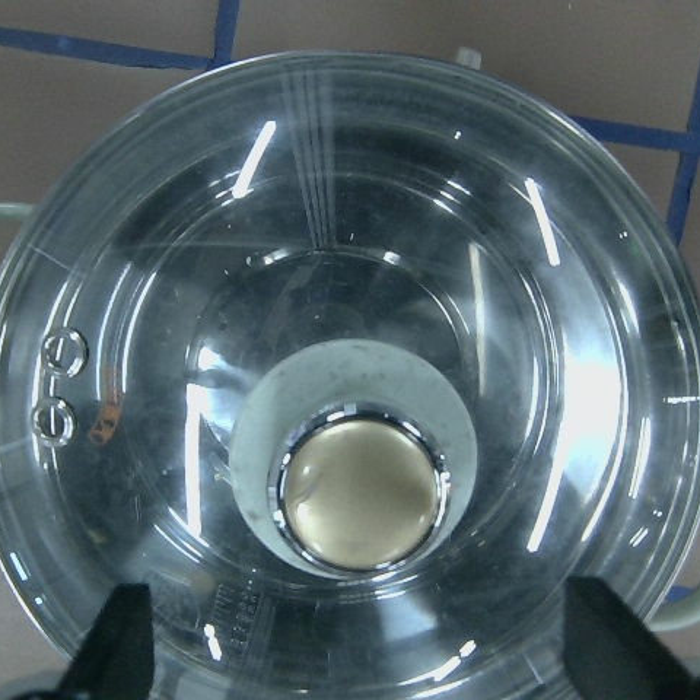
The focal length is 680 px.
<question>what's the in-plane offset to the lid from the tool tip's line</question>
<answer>Left by 0.2 centimetres / up by 5.2 centimetres.</answer>
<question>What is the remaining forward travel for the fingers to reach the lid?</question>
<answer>Around 2.8 centimetres.</answer>
